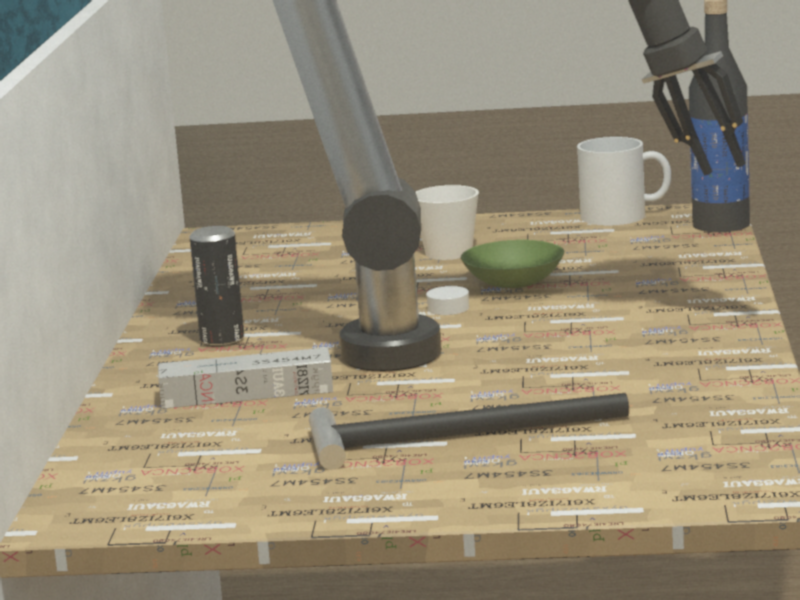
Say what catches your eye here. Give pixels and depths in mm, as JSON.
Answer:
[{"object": "cup", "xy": [447, 220], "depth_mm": 2828}, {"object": "box", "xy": [245, 378], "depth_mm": 2382}]

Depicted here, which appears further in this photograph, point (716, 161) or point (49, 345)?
point (716, 161)

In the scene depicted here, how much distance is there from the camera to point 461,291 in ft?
8.687

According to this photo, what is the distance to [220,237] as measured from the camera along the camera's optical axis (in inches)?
99.77

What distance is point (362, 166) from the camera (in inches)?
94.47

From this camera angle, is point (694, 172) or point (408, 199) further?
point (694, 172)

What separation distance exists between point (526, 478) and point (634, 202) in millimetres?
906

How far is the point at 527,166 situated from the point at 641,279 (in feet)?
12.193

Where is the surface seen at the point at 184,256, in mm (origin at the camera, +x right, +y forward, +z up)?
(-288, 2953, 58)

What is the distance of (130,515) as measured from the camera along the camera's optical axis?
210.3cm

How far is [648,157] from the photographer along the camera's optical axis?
9.726 ft

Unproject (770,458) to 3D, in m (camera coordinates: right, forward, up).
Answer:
(0.357, 2.130, -0.153)

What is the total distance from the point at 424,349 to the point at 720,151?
2.003 feet

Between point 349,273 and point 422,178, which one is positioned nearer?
point 349,273

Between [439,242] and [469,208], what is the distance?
0.192 ft

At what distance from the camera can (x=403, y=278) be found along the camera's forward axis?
2.445 metres

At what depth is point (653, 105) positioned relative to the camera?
7.061m

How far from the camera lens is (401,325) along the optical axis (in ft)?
8.064
